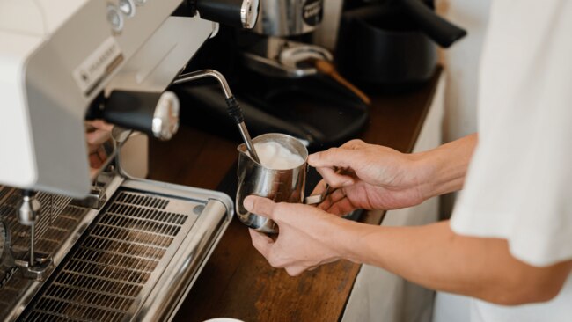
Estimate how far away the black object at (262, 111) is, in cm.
115.4
